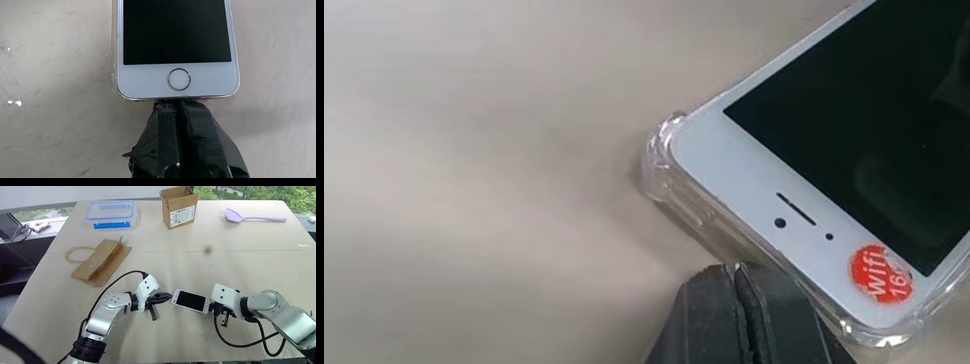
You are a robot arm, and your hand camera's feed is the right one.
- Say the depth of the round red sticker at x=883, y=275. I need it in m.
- Its depth is about 0.10 metres.
